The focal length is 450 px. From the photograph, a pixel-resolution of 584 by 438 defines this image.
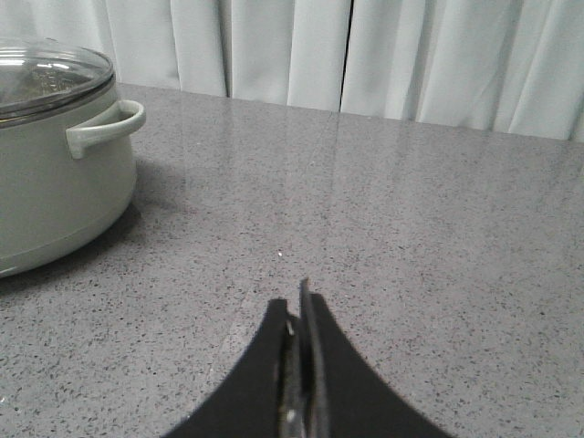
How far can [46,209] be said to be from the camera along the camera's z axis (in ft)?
1.123

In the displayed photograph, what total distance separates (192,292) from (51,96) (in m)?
0.180

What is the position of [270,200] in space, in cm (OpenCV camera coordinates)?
(-2.1, -0.9, 49.8)

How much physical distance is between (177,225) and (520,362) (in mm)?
317

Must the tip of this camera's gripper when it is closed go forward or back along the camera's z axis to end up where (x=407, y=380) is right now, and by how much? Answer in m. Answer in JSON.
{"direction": "forward", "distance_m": 0.192}

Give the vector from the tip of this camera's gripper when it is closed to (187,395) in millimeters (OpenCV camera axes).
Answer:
(-68, 88, 172)

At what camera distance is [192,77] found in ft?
2.560

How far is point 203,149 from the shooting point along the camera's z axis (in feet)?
1.970

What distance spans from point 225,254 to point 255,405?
348mm

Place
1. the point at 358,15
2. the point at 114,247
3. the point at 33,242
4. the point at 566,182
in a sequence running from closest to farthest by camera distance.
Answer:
the point at 33,242
the point at 114,247
the point at 566,182
the point at 358,15

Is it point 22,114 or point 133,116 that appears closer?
point 22,114

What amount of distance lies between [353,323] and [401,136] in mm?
398

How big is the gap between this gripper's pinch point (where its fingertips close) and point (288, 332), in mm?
24

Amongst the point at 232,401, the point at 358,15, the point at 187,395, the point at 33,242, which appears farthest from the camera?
the point at 358,15

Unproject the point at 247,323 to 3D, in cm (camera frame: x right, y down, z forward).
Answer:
(-3.2, 8.8, 34.3)

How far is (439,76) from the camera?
26.93 inches

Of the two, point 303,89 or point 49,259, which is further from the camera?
point 303,89

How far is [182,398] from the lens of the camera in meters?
0.287

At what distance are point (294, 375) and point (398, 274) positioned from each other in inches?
12.78

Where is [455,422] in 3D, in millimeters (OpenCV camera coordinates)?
(104, 134, 284)

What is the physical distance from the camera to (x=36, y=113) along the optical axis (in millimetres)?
313

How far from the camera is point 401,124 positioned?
28.24 inches

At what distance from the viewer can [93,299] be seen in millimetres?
356

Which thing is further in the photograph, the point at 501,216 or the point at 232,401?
the point at 501,216

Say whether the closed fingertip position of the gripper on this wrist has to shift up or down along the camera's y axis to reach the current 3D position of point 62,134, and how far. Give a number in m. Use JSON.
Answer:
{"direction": "up", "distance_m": 0.086}

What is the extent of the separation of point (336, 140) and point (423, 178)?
14.4 cm

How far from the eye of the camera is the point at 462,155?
62.8 centimetres
